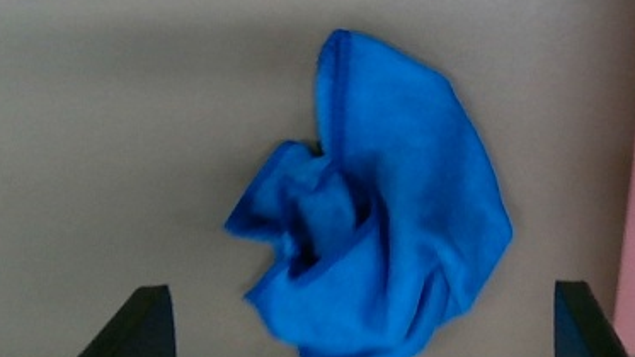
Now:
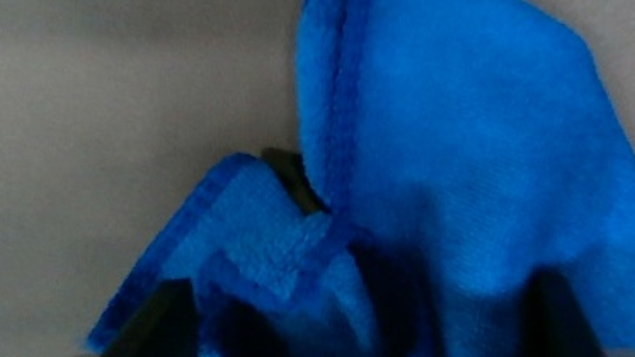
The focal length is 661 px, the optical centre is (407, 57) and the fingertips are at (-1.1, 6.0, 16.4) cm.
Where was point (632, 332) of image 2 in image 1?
[479, 218]
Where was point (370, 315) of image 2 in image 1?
[350, 201]
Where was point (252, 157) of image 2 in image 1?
[296, 141]
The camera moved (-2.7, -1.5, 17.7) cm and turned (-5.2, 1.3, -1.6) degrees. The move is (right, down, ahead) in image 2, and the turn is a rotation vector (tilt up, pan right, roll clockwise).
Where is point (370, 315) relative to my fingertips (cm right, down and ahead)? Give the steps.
In image 1: (350, 201)
Lens distortion: small
Corrected for the turn = (350, 201) rotated by (5.2, -1.3, 1.6) degrees = (333, 138)
Shift in y = 138 − 315 = -177 px
Pixels from centre = 138 − 57 = 81 px
Depth = (focal length × move down − pixels from centre × move ahead) / shift = (661 × (-1.5) − 81 × 17.7) / (-177) = (-991.5 − 1433.7) / (-177) = -2425.2 / (-177) = 13.7 cm
Right of the camera = (x − centre x) × depth / focal length = (370 − 407) × 13.7 / 661 = -0.8 cm
Down from the camera = (y − centre y) × depth / focal length = (315 − 57) × 13.7 / 661 = 5.3 cm
From the fingertips = (right, down, depth) − fingertips = (-0.8, 5.3, 13.7) − (-1.1, 6.0, 16.4) = (0.3, -0.7, -2.7) cm
Would closing now pinch that exact spot? maybe
